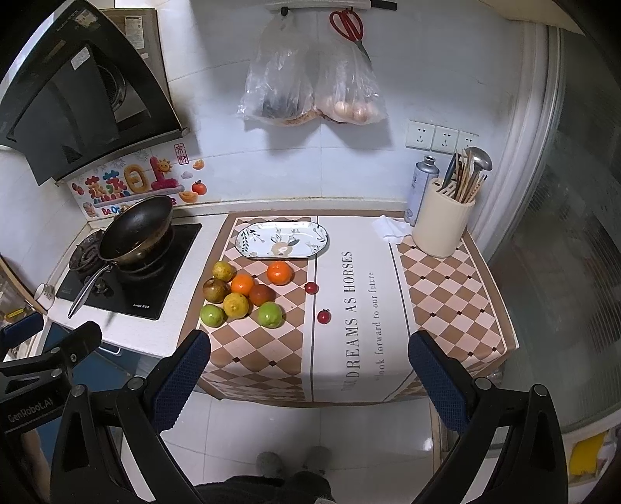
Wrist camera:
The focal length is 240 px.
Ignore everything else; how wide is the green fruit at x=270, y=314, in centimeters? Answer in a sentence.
The real width of the green fruit at x=270, y=314 is roughly 5.7 centimeters.
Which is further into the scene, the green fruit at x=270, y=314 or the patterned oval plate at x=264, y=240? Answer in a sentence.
Of the green fruit at x=270, y=314 and the patterned oval plate at x=264, y=240, the camera is farther from the patterned oval plate.
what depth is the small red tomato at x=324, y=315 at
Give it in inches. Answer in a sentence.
The estimated depth of the small red tomato at x=324, y=315 from the camera is 21.7 inches.
